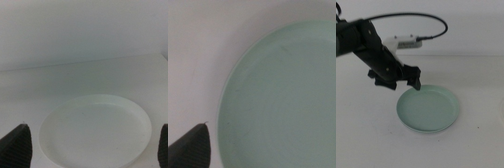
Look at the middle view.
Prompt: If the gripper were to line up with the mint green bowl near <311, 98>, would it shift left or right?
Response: right

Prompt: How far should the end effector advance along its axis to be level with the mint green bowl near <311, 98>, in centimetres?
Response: 9.4 centimeters

